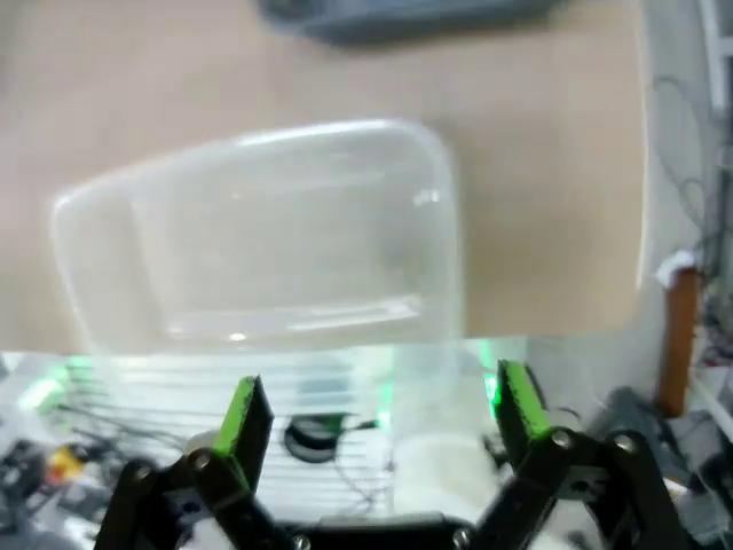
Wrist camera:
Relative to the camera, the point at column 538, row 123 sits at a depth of 30.9 cm.
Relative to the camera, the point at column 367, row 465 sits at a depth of 65.5 cm.
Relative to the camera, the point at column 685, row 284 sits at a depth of 122.3 cm.
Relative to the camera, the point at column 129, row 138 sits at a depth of 34.5 cm.
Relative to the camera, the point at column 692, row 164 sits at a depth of 107.9 cm.
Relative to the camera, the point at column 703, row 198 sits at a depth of 111.0 cm.
